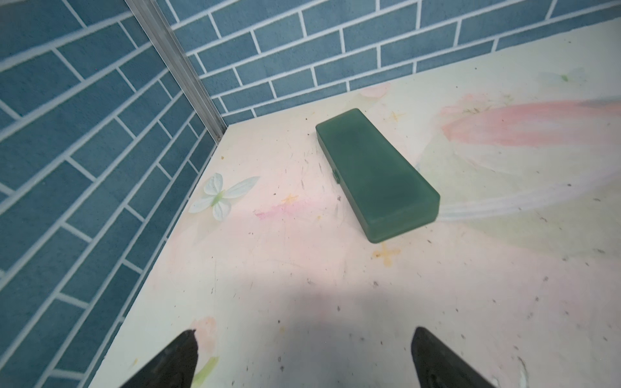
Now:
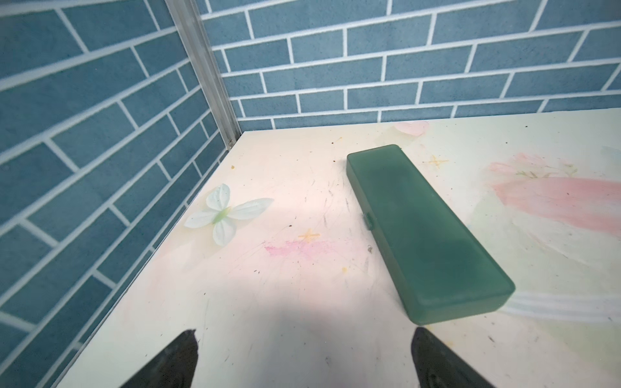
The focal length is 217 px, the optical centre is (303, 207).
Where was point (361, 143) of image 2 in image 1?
[331, 114]
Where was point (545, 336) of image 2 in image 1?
[470, 231]
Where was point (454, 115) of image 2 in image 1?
[416, 71]
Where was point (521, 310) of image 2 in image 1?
[454, 217]
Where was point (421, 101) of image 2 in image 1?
[383, 64]
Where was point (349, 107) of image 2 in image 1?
[319, 83]
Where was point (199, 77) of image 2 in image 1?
[179, 83]
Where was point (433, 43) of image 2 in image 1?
[381, 7]
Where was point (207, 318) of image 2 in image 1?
[217, 273]
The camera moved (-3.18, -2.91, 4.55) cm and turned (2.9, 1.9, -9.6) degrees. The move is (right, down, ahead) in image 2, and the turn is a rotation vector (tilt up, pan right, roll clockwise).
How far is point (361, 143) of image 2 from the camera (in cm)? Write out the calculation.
Match in image 1: (331, 114)
Lens distortion: small
With the camera's turn undone = (331, 114) rotated by (-2.9, -1.9, 9.6) degrees = (337, 132)
Parallax in x = 337 - 361 = -24 px
Pixels from centre = 337 - 303 = 34 px
Depth = (focal length * move right - pixels from centre * move ahead) / parallax = (217 * (-3.18) - 34 * 4.55) / (-24) = (-690.06 - 154.7) / (-24) = -844.76 / (-24) = 35.2 cm
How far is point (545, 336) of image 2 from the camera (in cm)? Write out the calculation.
Match in image 1: (470, 231)
Lens distortion: small, but non-square pixels can throw off triangulation
Depth by eye ≈ 14.7 cm
